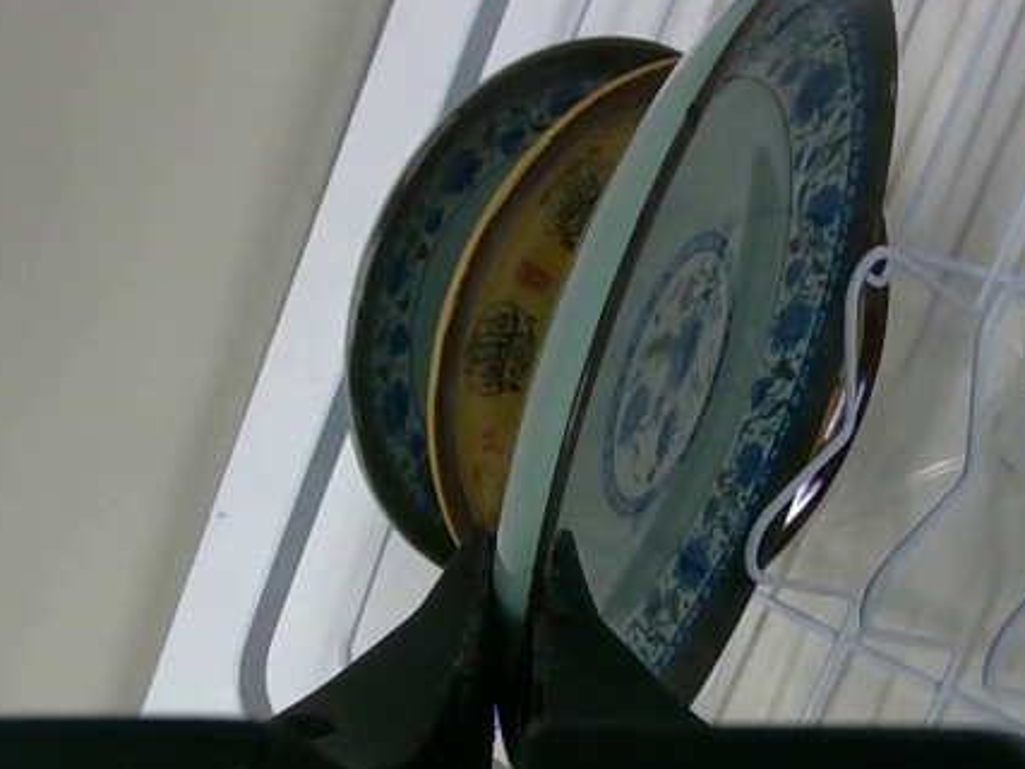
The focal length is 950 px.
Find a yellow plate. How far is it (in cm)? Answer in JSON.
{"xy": [519, 255], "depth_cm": 21.4}
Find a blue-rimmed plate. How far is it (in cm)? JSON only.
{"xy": [423, 229], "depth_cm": 21.2}
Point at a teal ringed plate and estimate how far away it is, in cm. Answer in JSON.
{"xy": [812, 27], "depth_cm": 16.2}
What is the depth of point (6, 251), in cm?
36.7
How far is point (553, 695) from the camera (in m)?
0.084
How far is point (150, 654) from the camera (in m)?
0.492
